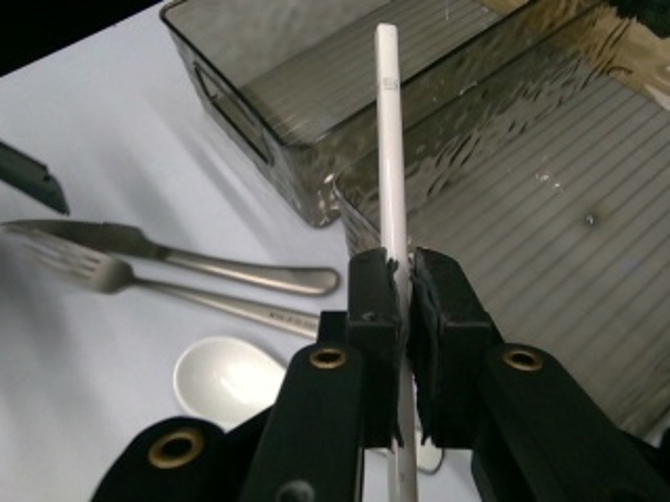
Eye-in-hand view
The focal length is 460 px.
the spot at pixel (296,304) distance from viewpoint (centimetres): 26.2
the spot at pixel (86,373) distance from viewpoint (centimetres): 25.9
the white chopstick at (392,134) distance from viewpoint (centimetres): 11.6
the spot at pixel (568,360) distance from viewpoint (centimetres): 22.5
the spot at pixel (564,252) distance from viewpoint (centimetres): 25.6
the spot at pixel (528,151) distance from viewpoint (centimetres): 29.5
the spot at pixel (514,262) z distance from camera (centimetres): 25.6
